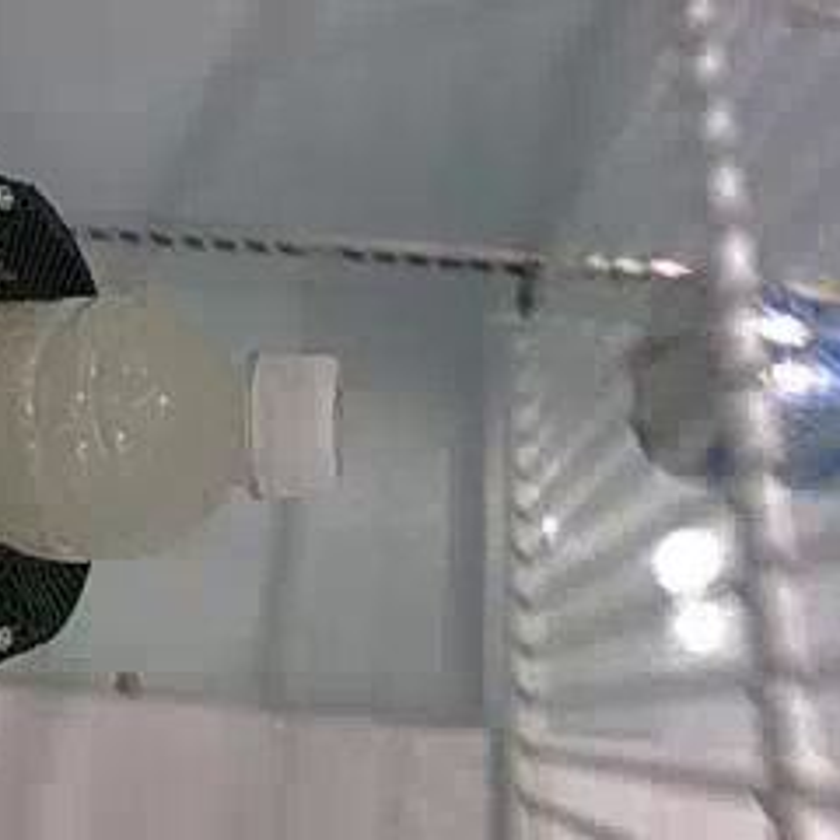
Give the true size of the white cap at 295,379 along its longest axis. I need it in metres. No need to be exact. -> approx. 0.03 m
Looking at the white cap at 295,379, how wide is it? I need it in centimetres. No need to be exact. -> approx. 2 cm
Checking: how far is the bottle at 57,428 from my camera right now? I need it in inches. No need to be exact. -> approx. 5 in
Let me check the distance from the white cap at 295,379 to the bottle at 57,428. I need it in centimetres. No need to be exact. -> approx. 5 cm
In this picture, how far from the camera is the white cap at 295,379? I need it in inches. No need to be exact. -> approx. 6 in
